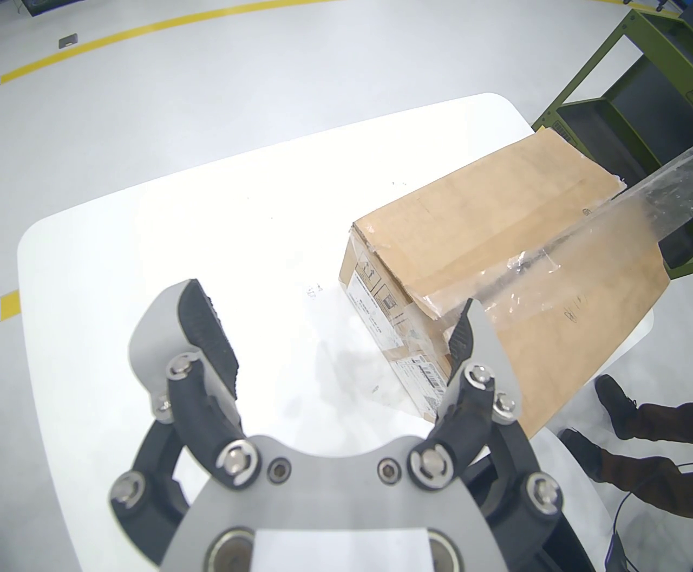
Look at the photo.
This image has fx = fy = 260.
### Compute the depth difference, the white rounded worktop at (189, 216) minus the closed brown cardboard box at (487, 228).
15.0 cm.

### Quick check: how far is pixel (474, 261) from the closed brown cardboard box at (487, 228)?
4.3 cm.

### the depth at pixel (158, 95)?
123.3 cm.

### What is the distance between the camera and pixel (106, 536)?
27.7 cm.

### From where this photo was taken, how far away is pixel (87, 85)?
120.9 cm.

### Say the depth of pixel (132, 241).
38.3 cm.

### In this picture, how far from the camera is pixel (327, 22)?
153.4 cm.

